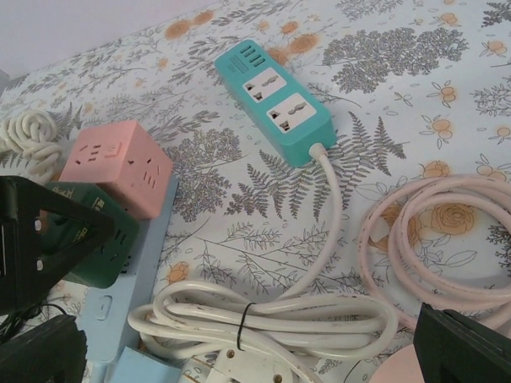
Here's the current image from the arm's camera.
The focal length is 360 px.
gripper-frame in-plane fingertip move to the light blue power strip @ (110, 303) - Left: 115 mm; down: 118 mm
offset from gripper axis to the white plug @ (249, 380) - Left: 5 mm; down: 127 mm
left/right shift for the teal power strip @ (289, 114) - Right: 25 mm
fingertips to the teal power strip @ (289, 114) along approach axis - 242 mm
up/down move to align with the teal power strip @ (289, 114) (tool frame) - Up: 9 mm
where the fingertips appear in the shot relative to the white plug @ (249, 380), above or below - Above
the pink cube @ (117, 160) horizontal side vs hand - Left
